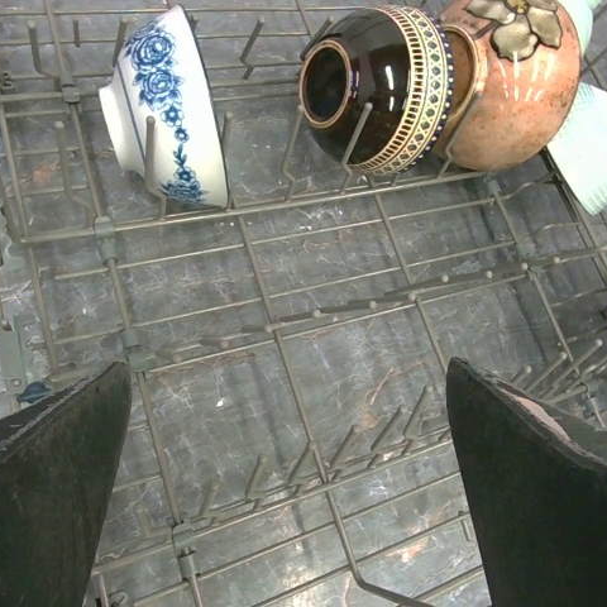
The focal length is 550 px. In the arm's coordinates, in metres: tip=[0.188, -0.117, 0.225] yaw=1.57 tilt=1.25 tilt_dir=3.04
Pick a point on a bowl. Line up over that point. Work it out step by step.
Bowl: at (159, 87)
Going straight down, the gripper lands at: (187, 451)
Gap right in the picture ≈ -0.040 m
Gap up in the picture ≈ 0.169 m
Picture right, in the arm's axes = (cos(yaw), sin(yaw)) = (cos(1.57), sin(1.57)) = (0.001, 1.000)
Picture up, in the arm's axes = (-sin(yaw), cos(yaw)) = (-1.000, 0.001)
Move = gap right · picture right + gap up · picture up = -0.040 · (0.001, 1.000) + 0.169 · (-1.000, 0.001) = (-0.169, -0.040) m
Target = tip + move = (0.188, -0.117) + (-0.169, -0.040) = (0.019, -0.157) m
Length of the move = √((-0.169)² + (-0.040)²) = 0.174 m
Lined up to begin with (within 0.02 m)? 0.174 ≥ 0.02, so no
